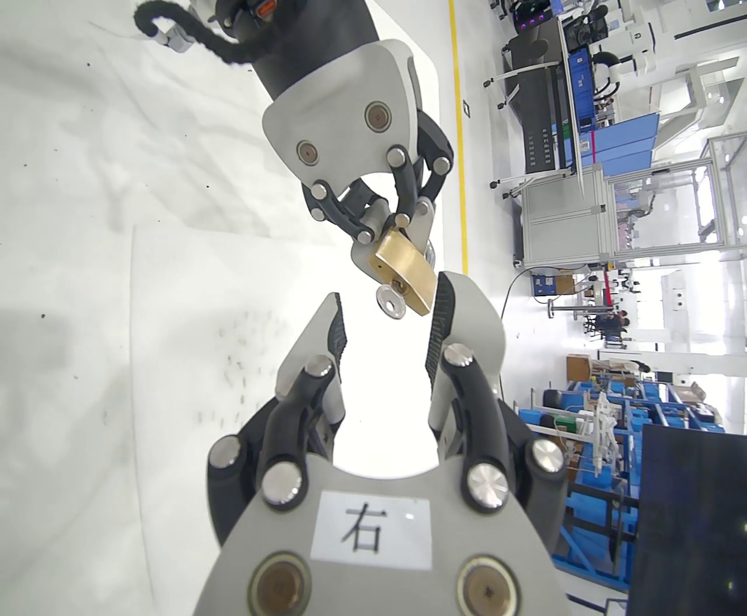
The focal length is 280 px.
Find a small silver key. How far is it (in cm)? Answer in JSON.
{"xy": [390, 304], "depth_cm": 14.8}
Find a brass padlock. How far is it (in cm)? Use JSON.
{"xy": [406, 269], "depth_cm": 14.9}
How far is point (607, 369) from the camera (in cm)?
464.8
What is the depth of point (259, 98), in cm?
26.5
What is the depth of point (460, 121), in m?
2.366
